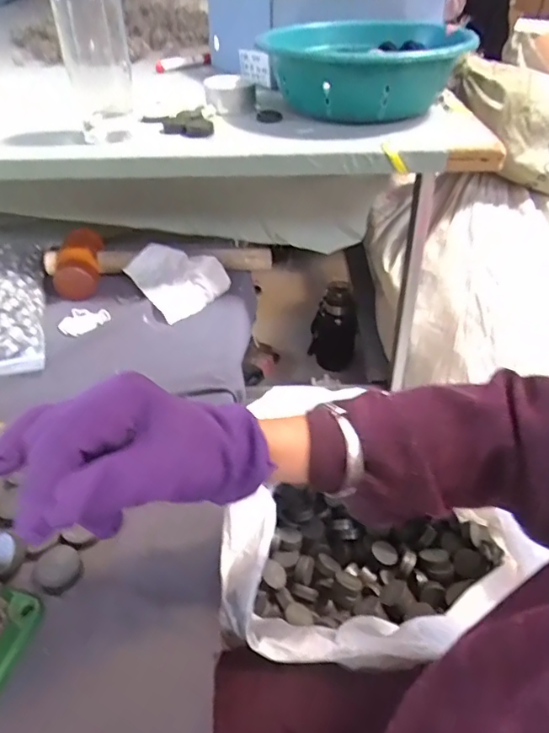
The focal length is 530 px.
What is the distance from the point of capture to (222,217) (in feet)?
2.51

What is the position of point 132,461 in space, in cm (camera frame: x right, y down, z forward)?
(-6.7, 4.5, 25.1)

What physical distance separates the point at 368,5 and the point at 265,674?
0.88 meters

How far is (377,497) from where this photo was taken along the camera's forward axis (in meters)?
0.33

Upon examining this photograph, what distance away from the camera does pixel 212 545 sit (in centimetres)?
42.7

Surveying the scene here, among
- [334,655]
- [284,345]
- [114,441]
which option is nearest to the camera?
[114,441]

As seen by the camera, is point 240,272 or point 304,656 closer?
point 304,656

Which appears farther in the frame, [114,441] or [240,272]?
[240,272]

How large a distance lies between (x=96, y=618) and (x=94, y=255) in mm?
471

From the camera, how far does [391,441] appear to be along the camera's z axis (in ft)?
1.07

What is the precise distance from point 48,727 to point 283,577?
336 mm

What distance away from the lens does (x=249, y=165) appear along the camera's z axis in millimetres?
588

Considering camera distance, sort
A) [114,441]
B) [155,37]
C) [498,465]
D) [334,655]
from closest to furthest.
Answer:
1. [114,441]
2. [498,465]
3. [334,655]
4. [155,37]

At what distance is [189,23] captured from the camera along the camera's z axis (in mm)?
1186

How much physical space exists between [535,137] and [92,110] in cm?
66.5

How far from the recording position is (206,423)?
282 millimetres

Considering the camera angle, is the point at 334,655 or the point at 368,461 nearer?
the point at 368,461

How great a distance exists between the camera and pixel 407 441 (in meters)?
0.33

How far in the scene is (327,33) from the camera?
74.4 centimetres

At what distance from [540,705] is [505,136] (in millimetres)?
839

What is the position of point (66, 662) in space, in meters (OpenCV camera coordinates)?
(-0.141, 0.201, 0.360)

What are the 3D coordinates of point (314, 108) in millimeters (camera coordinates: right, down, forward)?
(49, -316, 650)

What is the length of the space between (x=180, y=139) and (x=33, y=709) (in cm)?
56.7
